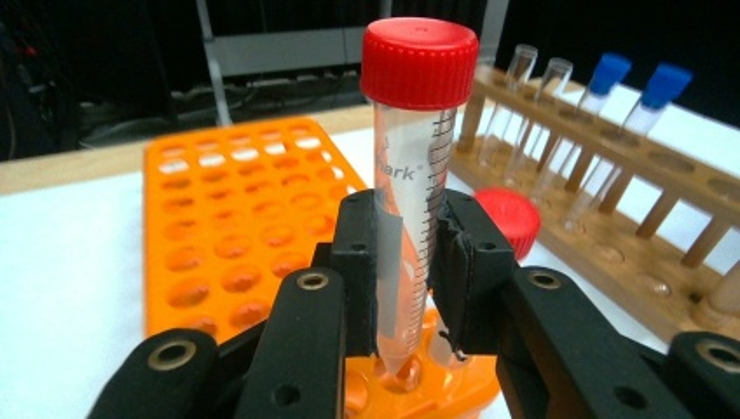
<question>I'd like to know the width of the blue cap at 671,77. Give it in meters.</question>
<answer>About 0.015 m</answer>
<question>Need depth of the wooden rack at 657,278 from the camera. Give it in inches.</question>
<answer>About 9.1 in</answer>
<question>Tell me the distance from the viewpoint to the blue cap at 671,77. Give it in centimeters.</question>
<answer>About 19.1 cm</answer>
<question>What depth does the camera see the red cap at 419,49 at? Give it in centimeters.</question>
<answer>About 5.5 cm</answer>
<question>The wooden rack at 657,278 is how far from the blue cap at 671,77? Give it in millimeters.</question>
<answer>About 118 mm</answer>
